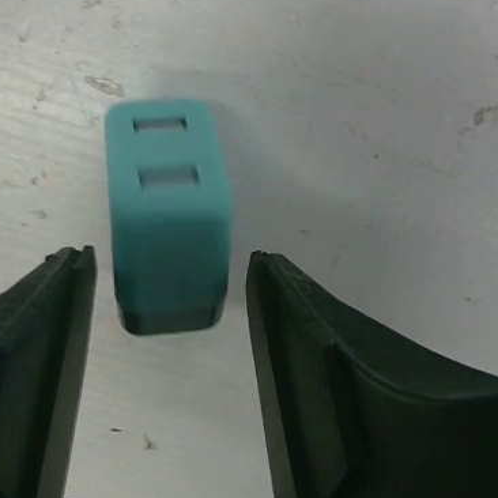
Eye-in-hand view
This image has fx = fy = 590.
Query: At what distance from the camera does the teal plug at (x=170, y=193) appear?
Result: It's about 12.5 centimetres away.
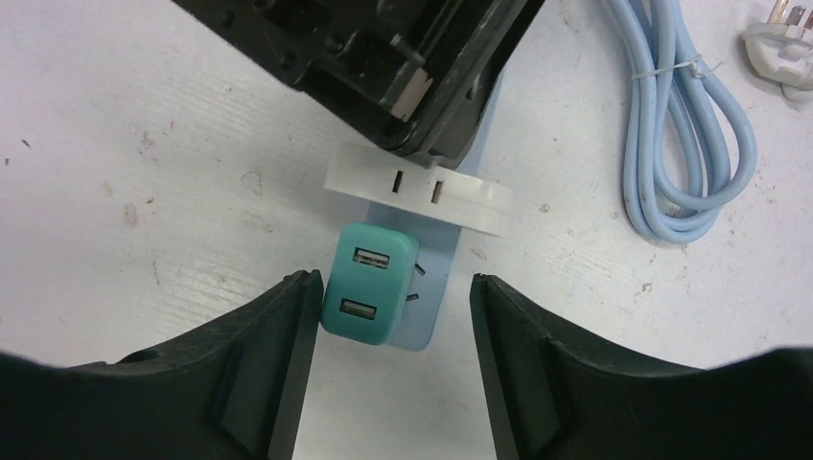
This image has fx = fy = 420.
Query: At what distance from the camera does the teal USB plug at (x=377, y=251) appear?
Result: It's about 14.4 centimetres away.
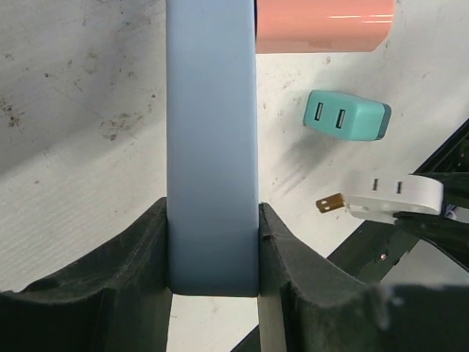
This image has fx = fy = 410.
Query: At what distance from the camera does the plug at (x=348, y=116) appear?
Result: It's about 26.2 centimetres away.
